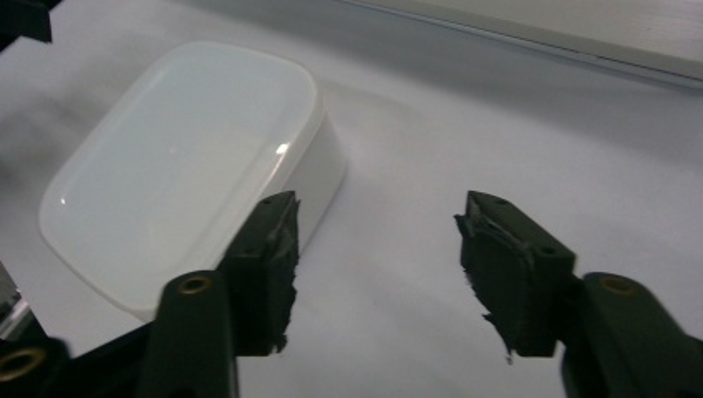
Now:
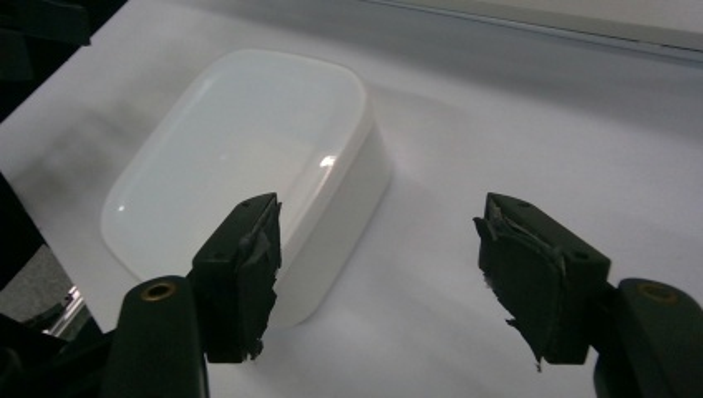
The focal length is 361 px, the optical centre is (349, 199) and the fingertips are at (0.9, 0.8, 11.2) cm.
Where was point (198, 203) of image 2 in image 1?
[146, 197]
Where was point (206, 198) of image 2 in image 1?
[155, 192]
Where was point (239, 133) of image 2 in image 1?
[191, 126]
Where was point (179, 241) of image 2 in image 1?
[129, 237]
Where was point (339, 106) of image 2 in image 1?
[289, 101]
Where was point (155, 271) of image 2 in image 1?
[103, 269]
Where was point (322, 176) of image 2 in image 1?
[270, 171]
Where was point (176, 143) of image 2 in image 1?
[125, 134]
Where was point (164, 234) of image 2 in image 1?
[110, 229]
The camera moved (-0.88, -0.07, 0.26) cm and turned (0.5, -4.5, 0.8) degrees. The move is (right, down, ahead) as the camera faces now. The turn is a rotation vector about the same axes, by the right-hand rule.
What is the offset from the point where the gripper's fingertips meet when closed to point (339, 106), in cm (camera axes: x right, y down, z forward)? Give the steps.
Same point in image 1: (289, 101)
Lens distortion: small
Corrected for the turn = (289, 101) rotated by (-0.5, 4.5, -0.8) degrees = (317, 106)
Parallax in x = 317 - 339 = -22 px
Pixels from centre = 317 - 349 = -32 px
Depth = (focal length * move right - pixels from centre * move ahead) / parallax = (361 * (-0.88) - (-32) * 0.26) / (-22) = (-317.68 - (-8.32)) / (-22) = -309.36 / (-22) = 14.1 cm
Right of the camera = (x - centre x) * depth / focal length = (339 - 349) * 14.1 / 361 = -0.4 cm
Down from the camera = (y - centre y) * depth / focal length = (106 - 199) * 14.1 / 361 = -3.6 cm
From the fingertips = (right, down, depth) - fingertips = (-0.4, -3.6, 14.1) - (0.9, 0.8, 11.2) = (-1.3, -4.4, 2.9) cm
Between the fingers? no
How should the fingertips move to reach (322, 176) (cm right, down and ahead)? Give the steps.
Same point in image 1: (270, 171)
Lens distortion: small
Corrected for the turn = (270, 171) rotated by (-0.5, 4.5, -0.8) degrees = (299, 175)
Parallax in x = 299 - 322 = -23 px
Pixels from centre = 299 - 349 = -50 px
Depth = (focal length * move right - pixels from centre * move ahead) / parallax = (361 * (-0.88) - (-50) * 0.26) / (-23) = (-317.68 - (-13)) / (-23) = -304.68 / (-23) = 13.2 cm
Right of the camera = (x - centre x) * depth / focal length = (322 - 349) * 13.2 / 361 = -1.0 cm
Down from the camera = (y - centre y) * depth / focal length = (176 - 199) * 13.2 / 361 = -0.8 cm
From the fingertips = (right, down, depth) - fingertips = (-1.0, -0.8, 13.2) - (0.9, 0.8, 11.2) = (-1.9, -1.6, 2.0) cm
Between the fingers? no
